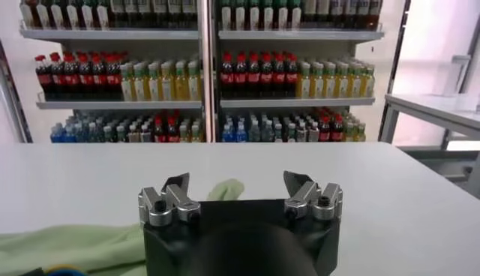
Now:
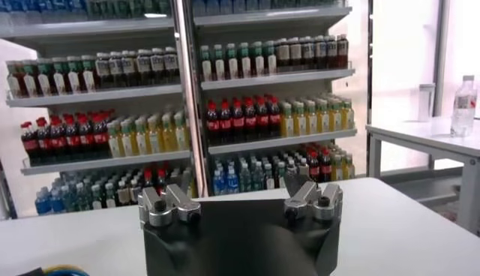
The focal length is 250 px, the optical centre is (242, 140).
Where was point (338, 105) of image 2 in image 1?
[360, 70]
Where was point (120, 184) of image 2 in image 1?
[131, 127]
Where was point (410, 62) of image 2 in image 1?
[448, 32]
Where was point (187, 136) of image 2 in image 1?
[199, 86]
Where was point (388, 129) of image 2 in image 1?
[409, 100]
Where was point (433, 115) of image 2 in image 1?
[460, 92]
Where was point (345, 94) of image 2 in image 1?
[368, 60]
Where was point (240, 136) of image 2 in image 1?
[253, 92]
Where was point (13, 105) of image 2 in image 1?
[27, 36]
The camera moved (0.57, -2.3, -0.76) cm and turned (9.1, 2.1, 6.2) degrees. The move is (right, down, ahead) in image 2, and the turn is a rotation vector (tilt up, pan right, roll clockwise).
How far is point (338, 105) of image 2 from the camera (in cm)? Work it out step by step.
Match in image 1: (360, 70)
Lens distortion: small
Without the rotation = (360, 70) rotated by (-9.1, -2.1, -6.2) degrees = (340, 101)
Disparity in y = 101 - 105 = -4 px, too small to triangulate
Depth: about 143.6 cm
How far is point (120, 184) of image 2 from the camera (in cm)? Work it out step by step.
Match in image 1: (131, 127)
Lens distortion: small
Without the rotation = (131, 127) rotated by (-9.1, -2.1, -6.2) degrees = (120, 180)
Disparity in y = 180 - 184 = -4 px, too small to triangulate
Depth: about 138.0 cm
